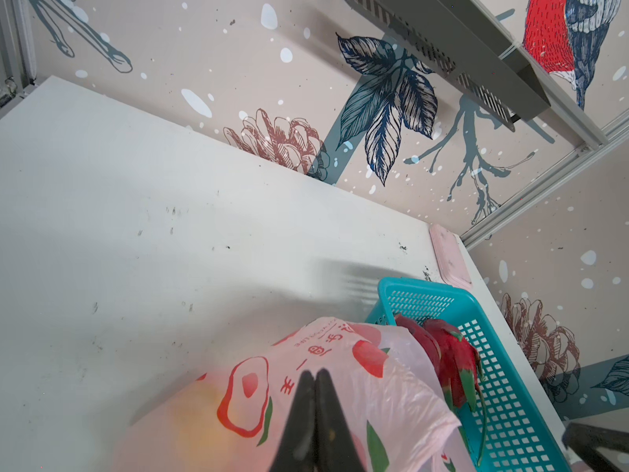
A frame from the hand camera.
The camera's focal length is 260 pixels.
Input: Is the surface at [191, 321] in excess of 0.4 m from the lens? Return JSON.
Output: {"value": false}
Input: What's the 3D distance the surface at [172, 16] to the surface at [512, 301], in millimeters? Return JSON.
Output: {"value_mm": 1054}
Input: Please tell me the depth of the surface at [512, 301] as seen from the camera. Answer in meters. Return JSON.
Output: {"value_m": 0.809}
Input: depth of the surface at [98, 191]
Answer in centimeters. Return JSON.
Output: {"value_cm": 37.4}
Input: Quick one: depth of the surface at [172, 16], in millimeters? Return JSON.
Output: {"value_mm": 428}
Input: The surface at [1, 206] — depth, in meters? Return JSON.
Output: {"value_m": 0.305}
